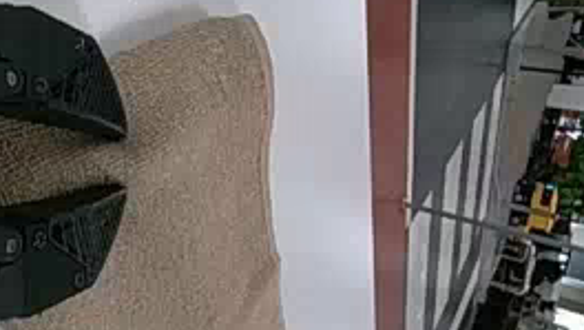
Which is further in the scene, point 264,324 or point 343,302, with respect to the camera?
point 343,302

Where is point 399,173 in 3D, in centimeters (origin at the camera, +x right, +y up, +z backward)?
(76.3, -6.3, -342.5)

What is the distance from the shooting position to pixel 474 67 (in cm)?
463.2

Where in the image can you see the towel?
(195,231)

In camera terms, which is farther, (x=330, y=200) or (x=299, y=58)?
(x=330, y=200)

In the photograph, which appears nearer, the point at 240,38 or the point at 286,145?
the point at 240,38

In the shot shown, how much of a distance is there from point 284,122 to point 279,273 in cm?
12.8

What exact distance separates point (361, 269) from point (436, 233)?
425.4 centimetres

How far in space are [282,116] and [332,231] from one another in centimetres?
16.4

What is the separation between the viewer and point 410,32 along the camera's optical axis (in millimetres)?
2992

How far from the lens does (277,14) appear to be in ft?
1.075

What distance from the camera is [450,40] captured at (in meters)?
3.751

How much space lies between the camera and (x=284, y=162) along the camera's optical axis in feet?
1.230

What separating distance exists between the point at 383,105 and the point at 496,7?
2870 mm

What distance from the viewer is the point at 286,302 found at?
43.1 cm

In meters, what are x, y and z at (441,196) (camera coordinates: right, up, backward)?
(1.402, -0.291, -4.518)

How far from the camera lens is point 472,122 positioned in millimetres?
4986

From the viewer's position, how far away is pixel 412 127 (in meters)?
3.366
